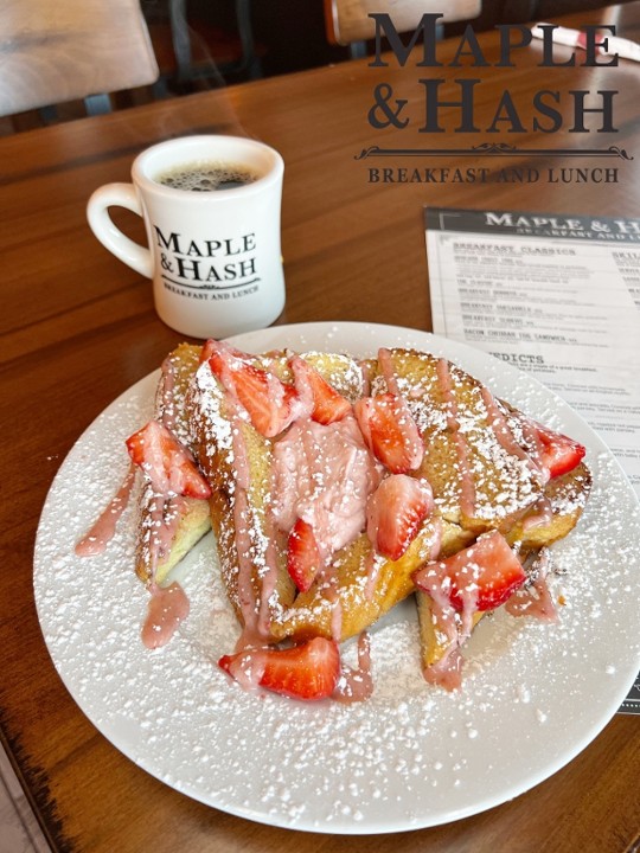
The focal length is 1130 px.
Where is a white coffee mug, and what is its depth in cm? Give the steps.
Position in the image: (203, 233)
Edges: (160, 143), (248, 331)
Size in pixels = √((248 - 160)² + (331 - 143)²) = 208 px
Actual size ≈ 10.8 cm
Depth = focal length · actual size / size in pixels = 1130 · 10.8 / 208 = 58.7 cm
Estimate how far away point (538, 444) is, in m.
0.507
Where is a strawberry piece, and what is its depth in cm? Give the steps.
Position in the image: (288, 668)
Edges: (218, 665), (339, 669)
Size in pixels = √((339 - 218)² + (669 - 665)²) = 121 px
Actual size ≈ 4.7 cm
Depth = focal length · actual size / size in pixels = 1130 · 4.7 / 121 = 43.9 cm
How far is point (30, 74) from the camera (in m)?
0.794
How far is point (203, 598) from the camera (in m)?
0.478
